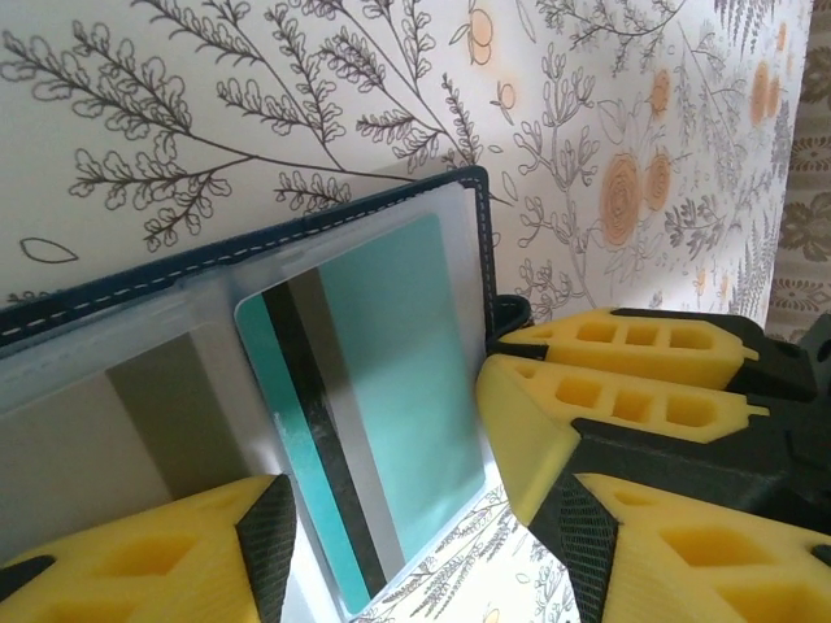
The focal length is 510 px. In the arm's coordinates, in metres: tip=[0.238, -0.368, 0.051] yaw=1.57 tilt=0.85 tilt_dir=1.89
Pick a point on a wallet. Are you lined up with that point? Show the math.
Wallet: at (309, 347)
Going straight down, the gripper lands at: (347, 455)
Error right in the picture ≈ -0.007 m
Error up in the picture ≈ 0.026 m
Picture right, in the arm's axes = (cos(yaw), sin(yaw)) = (cos(1.57), sin(1.57)) = (0.001, 1.000)
Picture up, in the arm's axes = (-sin(yaw), cos(yaw)) = (-1.000, 0.001)
Move = error right × picture right + error up × picture up = -0.007 × (0.001, 1.000) + 0.026 × (-1.000, 0.001) = (-0.026, -0.007) m
Target = tip + move = (0.238, -0.368) + (-0.026, -0.007) = (0.212, -0.375) m
Distance to move = √((-0.026)² + (-0.007)²) = 0.027 m
Lined up (within 0.02 m)? 0.027 ≥ 0.02, so no
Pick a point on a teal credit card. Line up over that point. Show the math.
Teal credit card: at (353, 343)
Going straight down, the gripper lands at: (347, 455)
Error right in the picture ≈ 0.004 m
Error up in the picture ≈ 0.025 m
Picture right, in the arm's axes = (cos(yaw), sin(yaw)) = (cos(1.57), sin(1.57)) = (0.001, 1.000)
Picture up, in the arm's axes = (-sin(yaw), cos(yaw)) = (-1.000, 0.001)
Move = error right × picture right + error up × picture up = 0.004 × (0.001, 1.000) + 0.025 × (-1.000, 0.001) = (-0.025, 0.004) m
Target = tip + move = (0.238, -0.368) + (-0.025, 0.004) = (0.213, -0.364) m
Distance to move = √((-0.025)² + 0.004²) = 0.025 m
Lined up before moving (within 0.02 m)? 0.025 ≥ 0.02, so no
